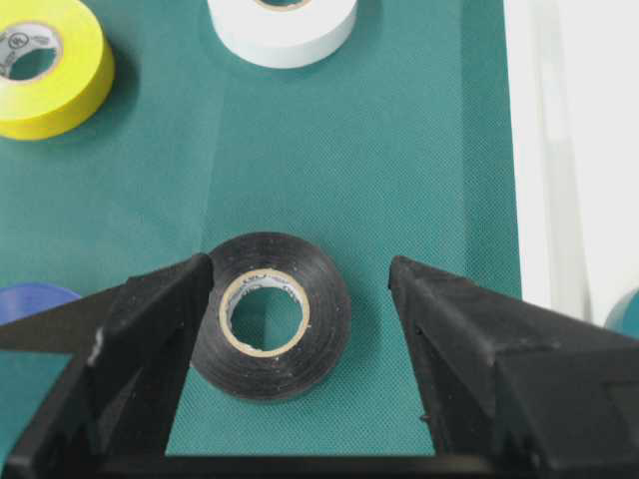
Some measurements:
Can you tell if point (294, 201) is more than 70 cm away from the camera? no
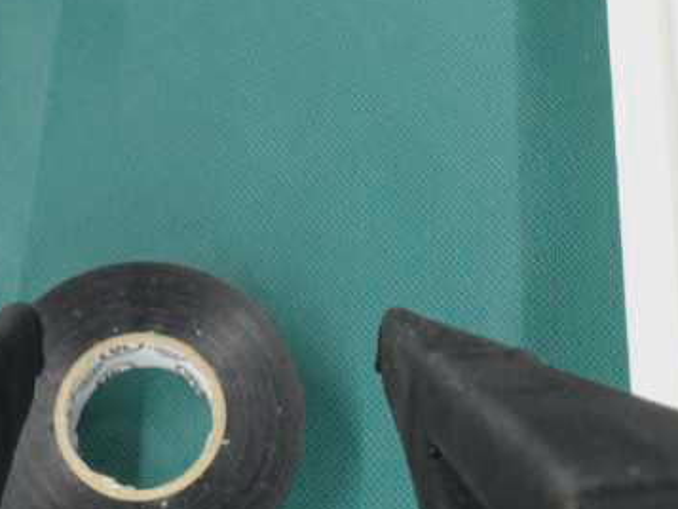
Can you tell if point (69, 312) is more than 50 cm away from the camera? no
